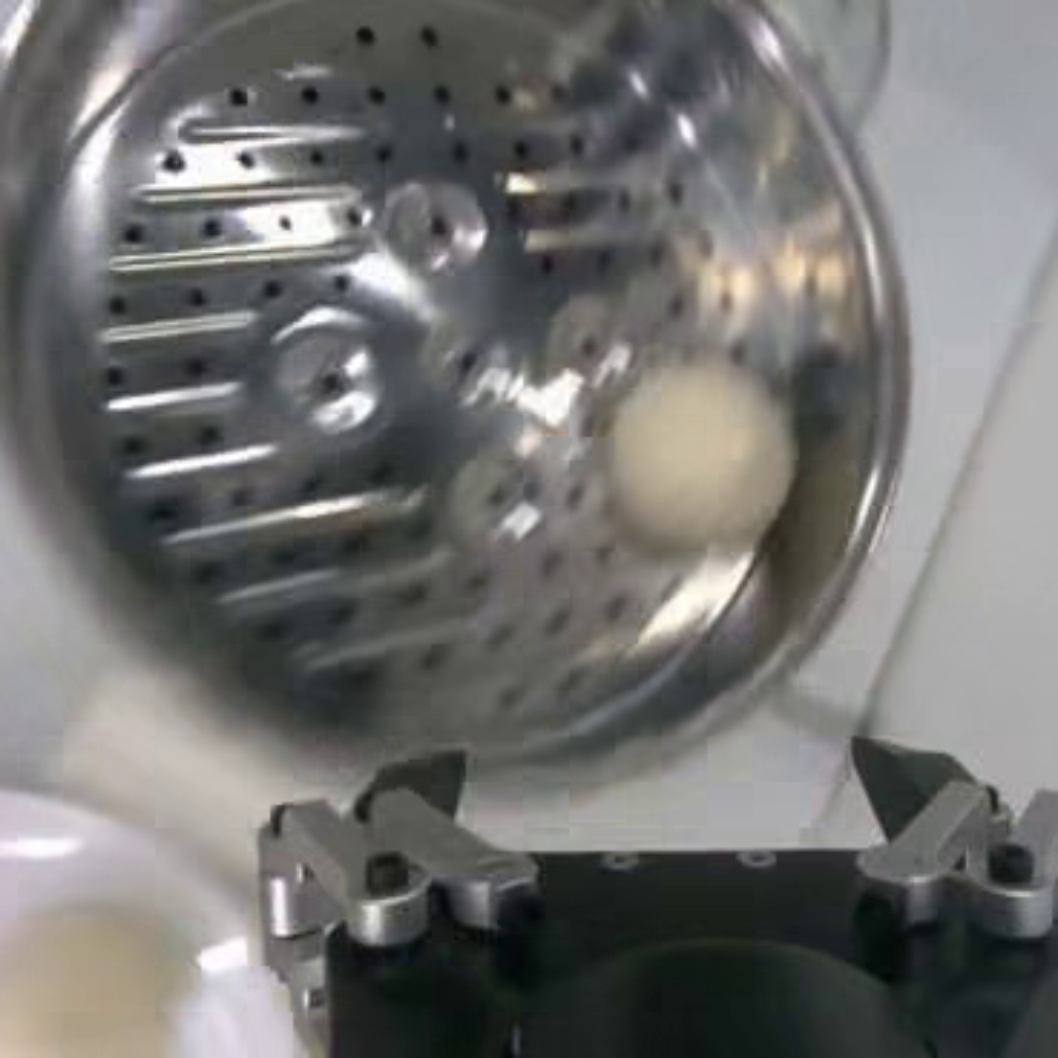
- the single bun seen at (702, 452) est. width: 7.1 cm
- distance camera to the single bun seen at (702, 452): 34.1 cm
